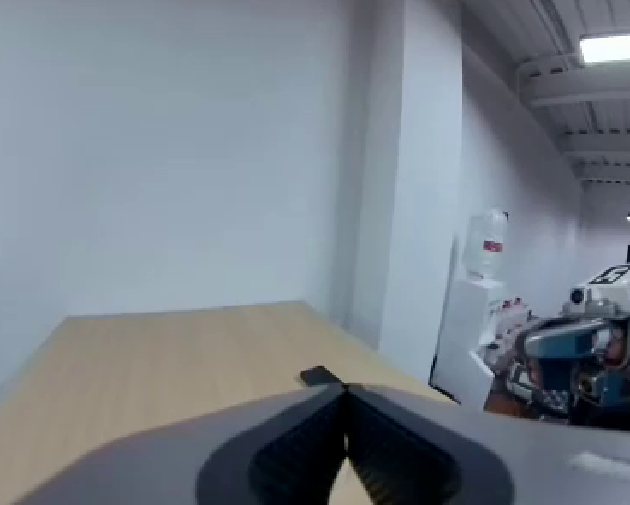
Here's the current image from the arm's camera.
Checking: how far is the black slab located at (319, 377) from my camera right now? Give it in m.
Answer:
0.59
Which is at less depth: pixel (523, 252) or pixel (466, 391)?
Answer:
pixel (466, 391)
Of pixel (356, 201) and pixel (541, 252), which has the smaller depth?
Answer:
pixel (356, 201)
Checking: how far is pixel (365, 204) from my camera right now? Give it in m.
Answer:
1.26
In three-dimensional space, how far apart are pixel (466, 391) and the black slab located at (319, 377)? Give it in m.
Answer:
1.35
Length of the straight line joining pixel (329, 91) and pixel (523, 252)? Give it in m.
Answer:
2.77
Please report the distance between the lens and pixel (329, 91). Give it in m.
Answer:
1.11
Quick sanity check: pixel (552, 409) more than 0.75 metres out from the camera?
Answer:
yes
